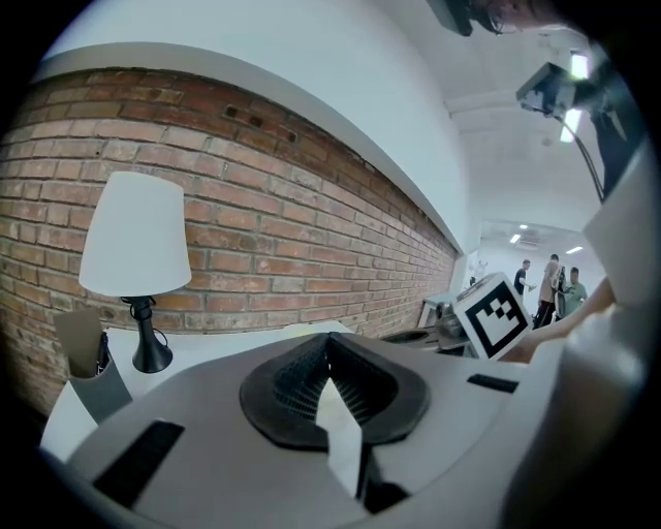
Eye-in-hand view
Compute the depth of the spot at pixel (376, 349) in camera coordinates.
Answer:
Approximately 8.2 centimeters.
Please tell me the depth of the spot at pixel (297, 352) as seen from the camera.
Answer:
Approximately 8.2 centimeters.
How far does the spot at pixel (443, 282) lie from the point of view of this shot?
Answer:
Approximately 192.1 centimeters.
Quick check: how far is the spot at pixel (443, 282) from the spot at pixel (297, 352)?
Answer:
Approximately 247.1 centimeters.
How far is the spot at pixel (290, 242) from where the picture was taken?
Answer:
Approximately 46.7 centimeters.
